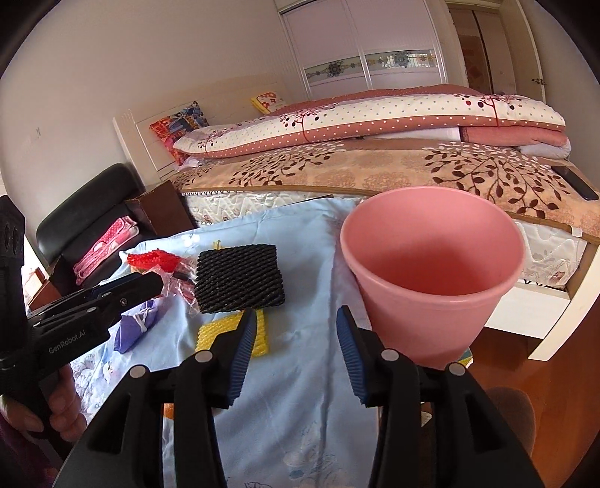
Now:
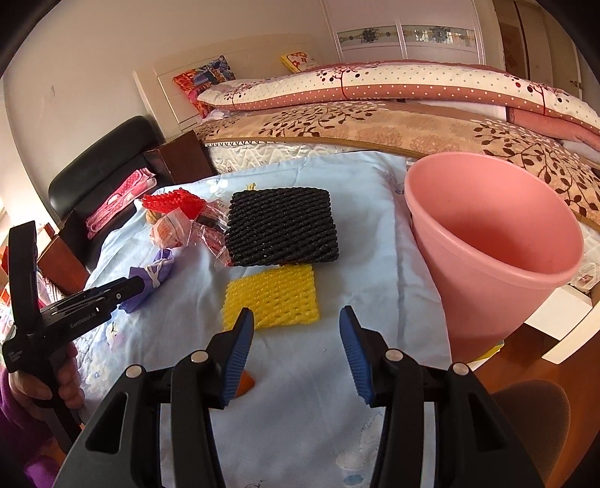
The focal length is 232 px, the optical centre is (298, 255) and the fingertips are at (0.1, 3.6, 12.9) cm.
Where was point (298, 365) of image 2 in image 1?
[253, 387]
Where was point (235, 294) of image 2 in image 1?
[205, 336]
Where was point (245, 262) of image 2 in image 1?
[210, 310]
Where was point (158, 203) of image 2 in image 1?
[140, 261]
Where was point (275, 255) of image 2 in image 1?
[233, 303]
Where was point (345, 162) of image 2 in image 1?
[299, 213]
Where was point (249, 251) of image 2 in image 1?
[213, 301]
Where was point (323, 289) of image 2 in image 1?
[271, 328]
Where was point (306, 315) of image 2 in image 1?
[257, 349]
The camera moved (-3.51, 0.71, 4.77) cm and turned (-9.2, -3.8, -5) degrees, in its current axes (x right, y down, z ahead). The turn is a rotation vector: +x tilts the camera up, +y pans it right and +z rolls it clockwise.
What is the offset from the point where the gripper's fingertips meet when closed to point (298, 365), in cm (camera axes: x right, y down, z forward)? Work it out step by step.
In image 1: (253, 387)
Lens distortion: too large to triangulate
Depth ≈ 14.6 cm
Right of the camera ≈ 0.0 cm
Down from the camera ≈ 7.5 cm
Offset = (right, down, depth) − fingertips = (0.0, 7.5, 14.6) − (0.1, 3.6, 12.9) = (-0.1, 3.9, 1.7) cm
Between the fingers? no
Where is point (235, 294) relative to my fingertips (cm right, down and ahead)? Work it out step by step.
In image 1: (205, 336)
Lens distortion: too large to triangulate
Depth ≈ 19.2 cm
Right of the camera ≈ -5.4 cm
Down from the camera ≈ 3.4 cm
Offset = (right, down, depth) − fingertips = (-5.4, 3.4, 19.2) − (0.1, 3.6, 12.9) = (-5.5, -0.2, 6.3) cm
Between the fingers? no
